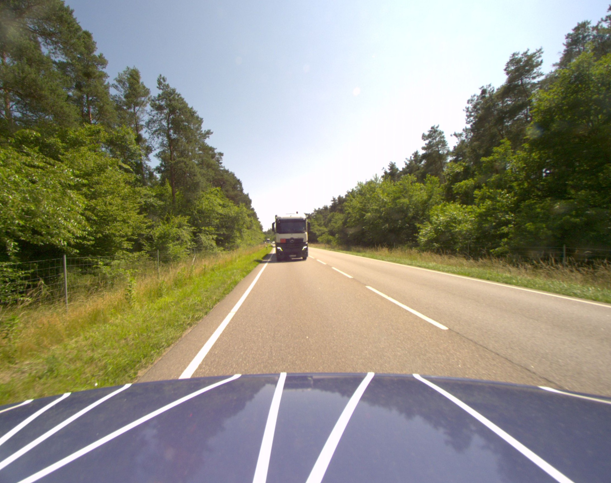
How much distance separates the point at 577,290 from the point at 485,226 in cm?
1313

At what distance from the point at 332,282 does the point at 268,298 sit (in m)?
3.54

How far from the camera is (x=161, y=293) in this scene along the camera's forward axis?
7.17m

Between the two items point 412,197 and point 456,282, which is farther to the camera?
point 412,197

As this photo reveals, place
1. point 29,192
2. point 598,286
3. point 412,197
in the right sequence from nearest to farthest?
1. point 29,192
2. point 598,286
3. point 412,197

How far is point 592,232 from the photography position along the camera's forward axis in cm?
1345

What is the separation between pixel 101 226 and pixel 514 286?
17312 mm

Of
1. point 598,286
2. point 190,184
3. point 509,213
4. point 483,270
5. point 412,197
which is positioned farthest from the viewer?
point 412,197

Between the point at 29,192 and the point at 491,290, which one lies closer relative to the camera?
the point at 29,192

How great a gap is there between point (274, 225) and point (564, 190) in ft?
56.3

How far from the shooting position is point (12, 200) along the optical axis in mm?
5352

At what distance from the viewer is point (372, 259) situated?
2073cm

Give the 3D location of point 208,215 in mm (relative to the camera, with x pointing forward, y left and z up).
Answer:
(30604, 11958, 3169)

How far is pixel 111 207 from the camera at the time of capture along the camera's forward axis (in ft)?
34.5

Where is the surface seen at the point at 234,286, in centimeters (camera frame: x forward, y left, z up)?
(916, 262, -164)

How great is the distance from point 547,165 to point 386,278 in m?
15.3

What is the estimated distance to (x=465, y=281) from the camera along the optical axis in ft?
32.8

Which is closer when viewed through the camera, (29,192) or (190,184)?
(29,192)

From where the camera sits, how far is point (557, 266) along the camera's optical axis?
1264 centimetres

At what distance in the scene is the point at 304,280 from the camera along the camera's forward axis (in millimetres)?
10942

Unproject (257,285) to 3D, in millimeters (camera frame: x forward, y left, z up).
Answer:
(9777, 1872, -1677)

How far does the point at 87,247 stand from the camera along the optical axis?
384 inches

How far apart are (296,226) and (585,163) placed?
697 inches
